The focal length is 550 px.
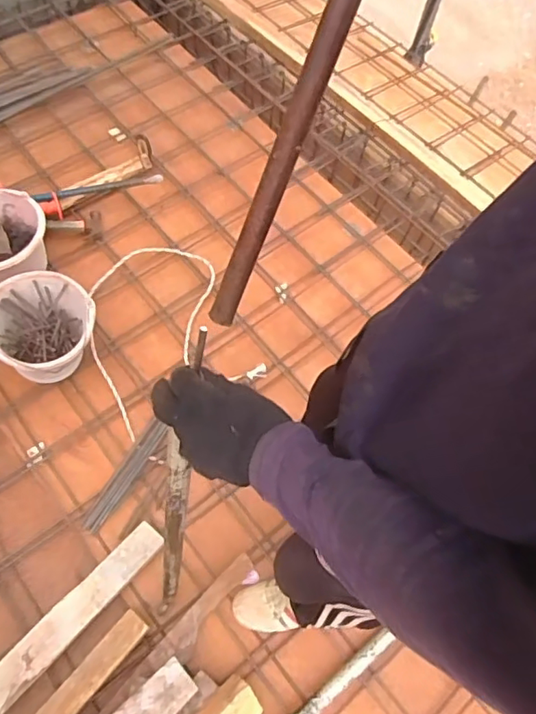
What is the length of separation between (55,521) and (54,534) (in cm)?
2.8

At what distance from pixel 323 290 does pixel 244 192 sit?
44.3 centimetres

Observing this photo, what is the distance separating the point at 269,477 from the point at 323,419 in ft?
1.43

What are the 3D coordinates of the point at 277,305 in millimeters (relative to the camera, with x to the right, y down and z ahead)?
(23, -141, 1471)

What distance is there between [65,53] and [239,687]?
2.00 meters

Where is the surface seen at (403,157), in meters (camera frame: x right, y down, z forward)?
(0.431, -0.643, 1.763)

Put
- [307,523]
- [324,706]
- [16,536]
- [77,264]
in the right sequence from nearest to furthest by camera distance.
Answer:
[307,523]
[324,706]
[16,536]
[77,264]

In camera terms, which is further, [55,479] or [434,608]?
[55,479]

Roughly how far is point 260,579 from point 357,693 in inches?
10.91

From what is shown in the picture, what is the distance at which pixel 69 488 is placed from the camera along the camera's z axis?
1.22 meters

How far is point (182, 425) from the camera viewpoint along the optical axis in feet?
1.55

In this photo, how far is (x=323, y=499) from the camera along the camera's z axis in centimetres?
40.3

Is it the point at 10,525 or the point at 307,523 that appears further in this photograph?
the point at 10,525

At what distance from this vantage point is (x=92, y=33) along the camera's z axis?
1.94 metres

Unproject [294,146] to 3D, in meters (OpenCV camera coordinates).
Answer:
(0.018, -0.152, 0.392)

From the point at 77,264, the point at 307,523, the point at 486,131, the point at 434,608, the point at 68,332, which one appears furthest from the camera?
the point at 486,131

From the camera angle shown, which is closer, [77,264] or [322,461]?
[322,461]

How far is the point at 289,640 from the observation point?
1.14 meters

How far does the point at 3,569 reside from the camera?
1.13 meters

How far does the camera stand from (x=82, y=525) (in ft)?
3.88

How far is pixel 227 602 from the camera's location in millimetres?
1152

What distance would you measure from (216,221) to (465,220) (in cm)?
74.9

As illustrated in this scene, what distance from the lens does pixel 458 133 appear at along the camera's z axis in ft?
6.29
